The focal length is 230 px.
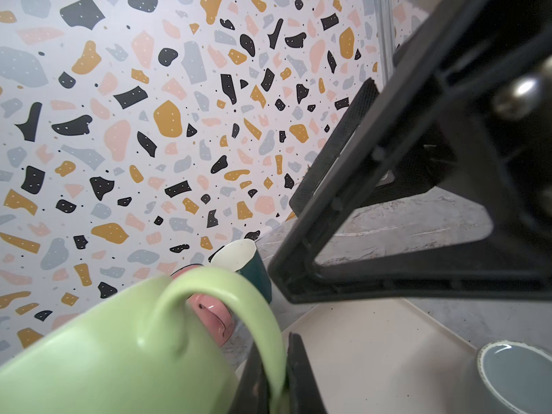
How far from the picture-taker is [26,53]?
1.287ft

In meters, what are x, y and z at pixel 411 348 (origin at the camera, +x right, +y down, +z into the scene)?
(0.171, 0.168, 0.282)

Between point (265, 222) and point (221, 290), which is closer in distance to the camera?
point (221, 290)

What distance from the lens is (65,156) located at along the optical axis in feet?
1.443

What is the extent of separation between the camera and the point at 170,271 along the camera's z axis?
57.5 centimetres

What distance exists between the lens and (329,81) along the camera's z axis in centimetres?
64.8

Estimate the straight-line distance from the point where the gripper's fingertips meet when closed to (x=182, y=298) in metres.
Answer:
0.045

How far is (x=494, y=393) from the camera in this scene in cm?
15.0

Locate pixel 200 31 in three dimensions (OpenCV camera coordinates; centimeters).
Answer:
(-15.4, -33.3, 49.3)

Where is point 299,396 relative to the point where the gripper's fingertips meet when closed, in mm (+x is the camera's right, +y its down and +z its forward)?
(5, -7, -31)

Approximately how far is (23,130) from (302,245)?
0.567 metres

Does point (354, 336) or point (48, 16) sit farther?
point (48, 16)

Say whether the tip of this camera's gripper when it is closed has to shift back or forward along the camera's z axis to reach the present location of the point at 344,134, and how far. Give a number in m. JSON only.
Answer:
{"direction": "forward", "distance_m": 0.037}

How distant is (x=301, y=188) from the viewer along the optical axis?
14.2 centimetres

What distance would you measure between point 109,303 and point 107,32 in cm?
53.5

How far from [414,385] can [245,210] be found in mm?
482

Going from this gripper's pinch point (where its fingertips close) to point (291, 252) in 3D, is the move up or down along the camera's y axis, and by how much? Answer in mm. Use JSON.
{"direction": "up", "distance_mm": 42}

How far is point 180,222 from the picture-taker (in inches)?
22.09

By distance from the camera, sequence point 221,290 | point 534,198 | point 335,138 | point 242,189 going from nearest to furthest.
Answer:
1. point 534,198
2. point 221,290
3. point 335,138
4. point 242,189

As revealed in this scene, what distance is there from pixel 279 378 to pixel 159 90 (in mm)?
546

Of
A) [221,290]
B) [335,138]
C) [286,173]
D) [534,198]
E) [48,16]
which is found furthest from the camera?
[286,173]

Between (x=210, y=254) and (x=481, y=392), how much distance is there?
55.7 cm

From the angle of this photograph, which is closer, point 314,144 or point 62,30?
point 62,30

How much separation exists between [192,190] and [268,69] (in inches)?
12.81

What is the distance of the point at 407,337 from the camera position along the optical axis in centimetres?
29.3

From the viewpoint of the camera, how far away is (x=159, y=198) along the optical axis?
0.528 meters

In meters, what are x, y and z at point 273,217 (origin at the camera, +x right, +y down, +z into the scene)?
(-0.006, 0.032, 0.671)
